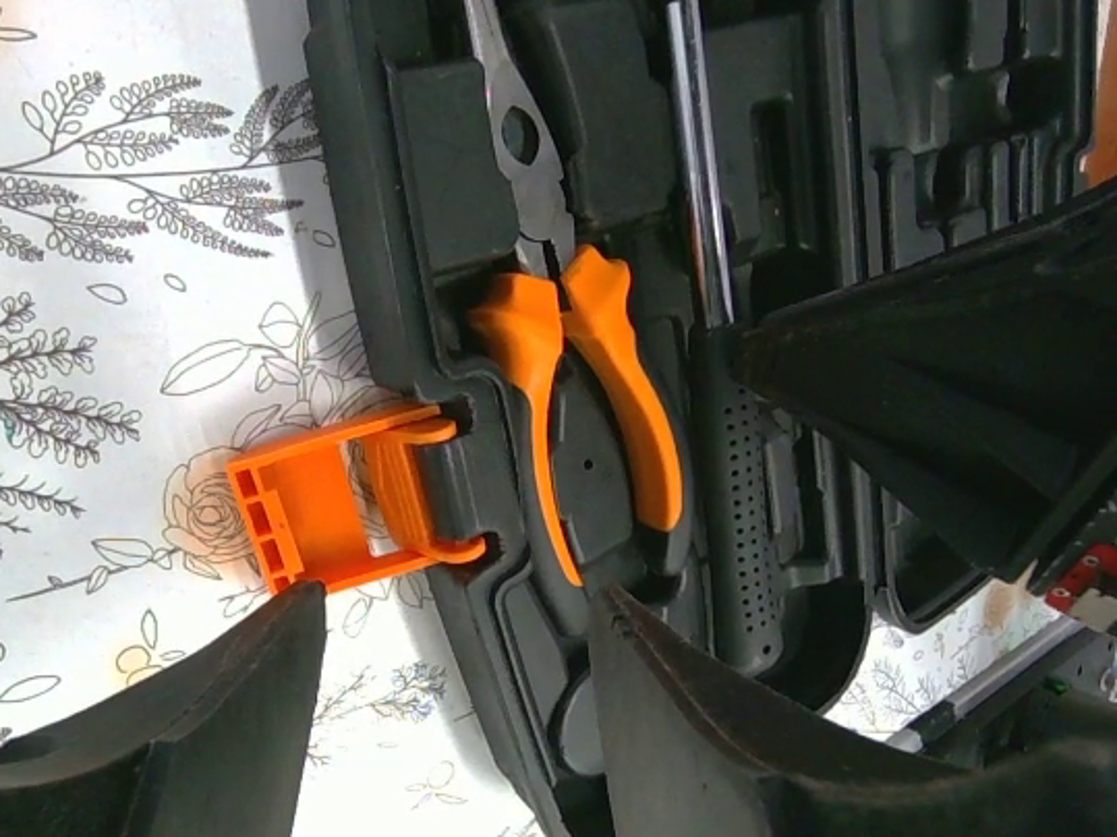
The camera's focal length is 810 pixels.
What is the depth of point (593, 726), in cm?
22.7
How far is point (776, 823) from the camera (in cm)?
6.1
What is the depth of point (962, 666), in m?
0.392
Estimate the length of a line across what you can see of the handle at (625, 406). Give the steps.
True span ≈ 7.7 cm
Edges: (582, 249), (659, 529)
Span in pixels = √((659 - 582)² + (529 - 249)²) = 290 px
